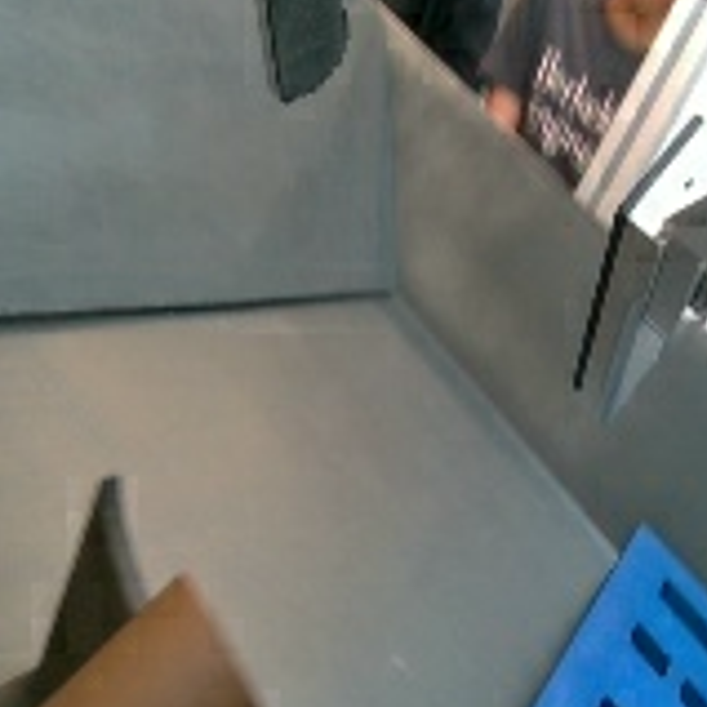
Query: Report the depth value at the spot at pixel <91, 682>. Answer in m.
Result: Roughly 0.176 meters
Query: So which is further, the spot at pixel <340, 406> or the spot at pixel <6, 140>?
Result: The spot at pixel <340, 406>
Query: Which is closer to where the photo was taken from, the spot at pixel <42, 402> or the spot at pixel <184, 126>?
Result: The spot at pixel <42, 402>
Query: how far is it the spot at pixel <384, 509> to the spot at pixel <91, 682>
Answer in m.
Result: Roughly 0.265 meters
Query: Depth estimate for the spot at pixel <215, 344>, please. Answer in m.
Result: Roughly 0.447 meters
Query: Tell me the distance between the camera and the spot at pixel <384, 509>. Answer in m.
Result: Roughly 0.427 meters
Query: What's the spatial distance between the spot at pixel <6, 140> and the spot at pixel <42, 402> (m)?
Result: Roughly 0.106 meters
